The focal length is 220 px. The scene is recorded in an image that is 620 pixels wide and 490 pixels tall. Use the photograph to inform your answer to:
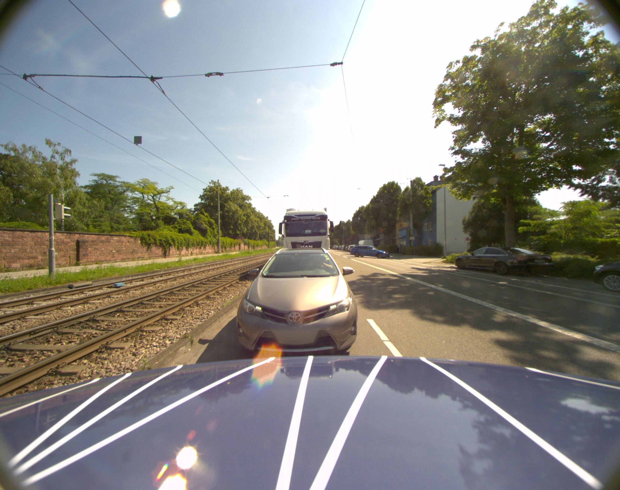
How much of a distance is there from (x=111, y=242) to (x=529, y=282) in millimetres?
24972

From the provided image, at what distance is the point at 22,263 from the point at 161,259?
980cm

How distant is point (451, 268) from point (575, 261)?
5.70 m

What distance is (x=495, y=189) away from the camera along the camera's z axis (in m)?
14.6

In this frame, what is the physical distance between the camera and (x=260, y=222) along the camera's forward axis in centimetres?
7277

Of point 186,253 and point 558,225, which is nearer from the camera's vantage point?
point 558,225

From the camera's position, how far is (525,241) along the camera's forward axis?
17846 millimetres

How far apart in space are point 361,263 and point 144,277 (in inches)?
566

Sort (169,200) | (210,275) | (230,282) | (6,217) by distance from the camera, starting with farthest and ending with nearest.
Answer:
1. (169,200)
2. (6,217)
3. (210,275)
4. (230,282)

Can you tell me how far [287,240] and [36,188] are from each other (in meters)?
32.7

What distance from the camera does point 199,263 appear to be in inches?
667

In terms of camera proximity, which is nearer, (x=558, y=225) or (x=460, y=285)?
(x=460, y=285)

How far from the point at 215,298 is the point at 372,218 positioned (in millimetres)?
39775

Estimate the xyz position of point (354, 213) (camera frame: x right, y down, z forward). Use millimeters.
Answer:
(12534, -9982, 63623)

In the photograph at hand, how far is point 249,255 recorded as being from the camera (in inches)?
1164

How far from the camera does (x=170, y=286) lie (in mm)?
9093

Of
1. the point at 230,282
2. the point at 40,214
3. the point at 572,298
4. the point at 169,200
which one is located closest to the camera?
the point at 572,298

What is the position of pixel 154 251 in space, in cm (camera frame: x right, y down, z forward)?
(-1438, 38, 1995)

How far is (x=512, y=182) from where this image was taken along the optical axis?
1253 cm

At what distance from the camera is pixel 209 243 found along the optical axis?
3141cm

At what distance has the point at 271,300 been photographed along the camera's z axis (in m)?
3.06

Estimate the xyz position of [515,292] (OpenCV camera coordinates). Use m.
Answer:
(6.85, 1.52, 7.30)
